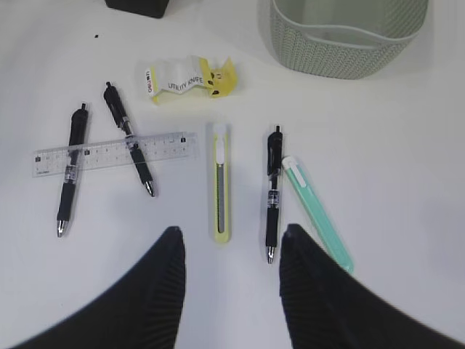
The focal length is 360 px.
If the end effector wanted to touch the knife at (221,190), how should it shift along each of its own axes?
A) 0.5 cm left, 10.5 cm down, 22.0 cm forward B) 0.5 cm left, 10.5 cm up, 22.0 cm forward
A)
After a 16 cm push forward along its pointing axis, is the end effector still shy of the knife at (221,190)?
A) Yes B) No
A)
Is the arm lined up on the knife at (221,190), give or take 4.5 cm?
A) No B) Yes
A)
